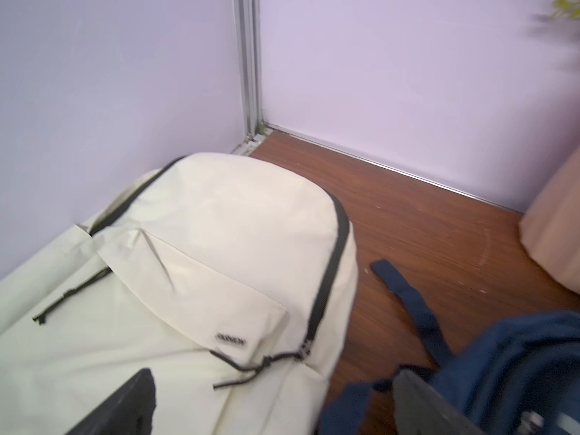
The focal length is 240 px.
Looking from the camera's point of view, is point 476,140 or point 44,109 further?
point 476,140

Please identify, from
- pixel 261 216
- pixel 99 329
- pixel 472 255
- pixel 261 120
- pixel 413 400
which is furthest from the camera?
pixel 261 120

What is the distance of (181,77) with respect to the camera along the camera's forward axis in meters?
0.377

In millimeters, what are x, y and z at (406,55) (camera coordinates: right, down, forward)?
(183, -241, 407)

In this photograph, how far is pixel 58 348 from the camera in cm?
20.0

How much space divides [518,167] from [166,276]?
551 millimetres

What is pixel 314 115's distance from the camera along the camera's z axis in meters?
0.537

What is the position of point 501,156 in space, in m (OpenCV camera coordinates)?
(0.347, -0.095, 0.433)

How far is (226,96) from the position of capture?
485 mm

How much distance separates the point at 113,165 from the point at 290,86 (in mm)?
369

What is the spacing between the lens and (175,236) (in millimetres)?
283

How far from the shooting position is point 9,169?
22.5cm

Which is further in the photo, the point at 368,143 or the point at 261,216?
the point at 368,143

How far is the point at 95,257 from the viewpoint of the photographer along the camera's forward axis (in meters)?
0.265

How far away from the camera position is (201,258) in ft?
0.876

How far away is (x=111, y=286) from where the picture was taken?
0.241m

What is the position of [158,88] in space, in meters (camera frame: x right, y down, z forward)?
(-0.197, -0.179, 0.348)

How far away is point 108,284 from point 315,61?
18.76 inches

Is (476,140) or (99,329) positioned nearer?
(99,329)

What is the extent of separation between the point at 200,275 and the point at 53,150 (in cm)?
21.5

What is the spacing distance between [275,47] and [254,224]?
1.209ft

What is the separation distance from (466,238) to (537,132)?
17.9 cm

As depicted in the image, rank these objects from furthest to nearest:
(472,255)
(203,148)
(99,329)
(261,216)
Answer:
(203,148)
(472,255)
(261,216)
(99,329)
